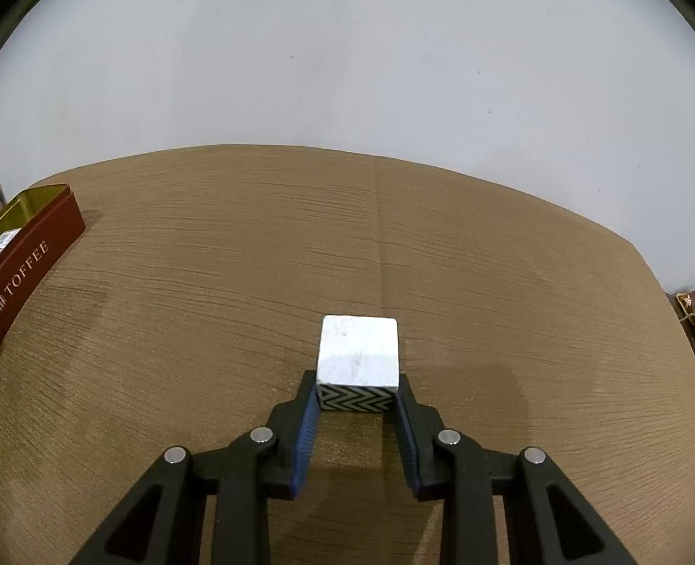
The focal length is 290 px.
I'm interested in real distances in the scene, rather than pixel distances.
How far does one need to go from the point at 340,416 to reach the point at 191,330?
93 mm

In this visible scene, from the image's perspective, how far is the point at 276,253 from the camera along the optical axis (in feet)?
0.611

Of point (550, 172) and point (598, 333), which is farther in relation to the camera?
point (550, 172)

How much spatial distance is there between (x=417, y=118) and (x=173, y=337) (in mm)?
315

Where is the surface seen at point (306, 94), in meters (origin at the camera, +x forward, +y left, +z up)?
(0.276, 0.047, 0.213)

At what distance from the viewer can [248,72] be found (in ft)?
0.835

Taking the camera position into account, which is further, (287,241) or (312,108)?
(312,108)

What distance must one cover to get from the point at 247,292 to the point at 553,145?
383 millimetres

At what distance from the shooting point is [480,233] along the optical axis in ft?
0.739

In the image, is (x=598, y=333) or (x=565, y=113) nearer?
(x=598, y=333)

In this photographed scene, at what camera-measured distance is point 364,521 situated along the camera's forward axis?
92 mm

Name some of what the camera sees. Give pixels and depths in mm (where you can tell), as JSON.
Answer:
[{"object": "white cube", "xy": [358, 356], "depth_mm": 105}, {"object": "desk", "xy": [500, 284]}]

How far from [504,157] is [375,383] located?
0.337 meters

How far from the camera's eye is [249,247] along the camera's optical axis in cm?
18.8

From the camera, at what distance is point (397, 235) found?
209 mm

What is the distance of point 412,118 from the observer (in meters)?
0.286

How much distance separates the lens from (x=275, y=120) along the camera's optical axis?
0.300 m

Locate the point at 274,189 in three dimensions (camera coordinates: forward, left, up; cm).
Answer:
(24.0, 6.3, 8.2)
